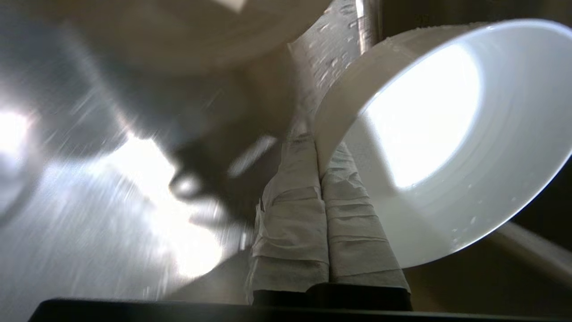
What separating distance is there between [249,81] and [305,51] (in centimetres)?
4.8

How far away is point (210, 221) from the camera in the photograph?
9.60 inches

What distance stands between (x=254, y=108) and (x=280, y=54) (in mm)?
43

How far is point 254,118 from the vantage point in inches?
8.61

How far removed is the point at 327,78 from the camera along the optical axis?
9.23 inches

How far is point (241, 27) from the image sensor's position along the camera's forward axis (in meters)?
0.184

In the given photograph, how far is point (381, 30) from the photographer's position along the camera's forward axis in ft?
0.765

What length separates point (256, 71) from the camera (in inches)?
7.99

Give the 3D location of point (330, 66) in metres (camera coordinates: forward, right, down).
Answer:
(0.227, 0.034, -0.075)

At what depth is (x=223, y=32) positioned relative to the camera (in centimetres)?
18.2

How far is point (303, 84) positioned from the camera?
22.5cm

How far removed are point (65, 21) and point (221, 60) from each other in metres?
0.083

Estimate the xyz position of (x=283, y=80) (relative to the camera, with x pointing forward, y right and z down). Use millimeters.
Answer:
(214, -3, -61)

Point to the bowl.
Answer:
(429, 134)
